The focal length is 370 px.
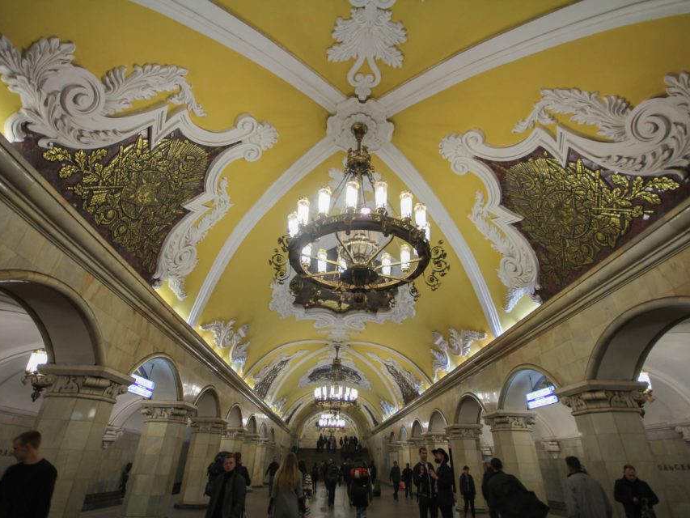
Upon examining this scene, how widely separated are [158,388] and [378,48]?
6859 mm

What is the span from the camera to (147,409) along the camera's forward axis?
22.8 feet

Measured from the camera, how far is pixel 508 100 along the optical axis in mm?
4454

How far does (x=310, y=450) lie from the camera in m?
32.1

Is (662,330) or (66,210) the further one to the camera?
(662,330)

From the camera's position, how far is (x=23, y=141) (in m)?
3.26

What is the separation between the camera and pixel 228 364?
9556 mm

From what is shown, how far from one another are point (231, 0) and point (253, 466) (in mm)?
16053

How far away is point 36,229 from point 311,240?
2.60 meters

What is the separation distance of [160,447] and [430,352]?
7.13 meters

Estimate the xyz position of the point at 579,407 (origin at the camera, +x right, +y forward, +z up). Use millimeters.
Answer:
(3061, 4840, -1938)

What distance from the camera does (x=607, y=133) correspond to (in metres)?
4.01

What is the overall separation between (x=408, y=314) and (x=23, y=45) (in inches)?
346

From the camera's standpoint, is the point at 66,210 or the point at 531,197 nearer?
the point at 66,210

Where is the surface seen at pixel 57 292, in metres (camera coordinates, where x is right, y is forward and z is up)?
(-3.01, 3.82, -0.35)

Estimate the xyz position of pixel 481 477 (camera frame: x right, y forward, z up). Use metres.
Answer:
(3.24, 8.78, -5.19)

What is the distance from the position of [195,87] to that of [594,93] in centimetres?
439

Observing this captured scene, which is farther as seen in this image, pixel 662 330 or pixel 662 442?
pixel 662 442

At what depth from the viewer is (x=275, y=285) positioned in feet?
29.3

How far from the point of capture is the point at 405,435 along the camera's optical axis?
16.2 meters

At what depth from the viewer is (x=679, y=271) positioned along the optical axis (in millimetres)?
3720

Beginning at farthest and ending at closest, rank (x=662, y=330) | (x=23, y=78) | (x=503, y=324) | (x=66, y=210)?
1. (x=503, y=324)
2. (x=662, y=330)
3. (x=66, y=210)
4. (x=23, y=78)

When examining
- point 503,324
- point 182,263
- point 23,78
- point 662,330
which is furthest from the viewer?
point 503,324
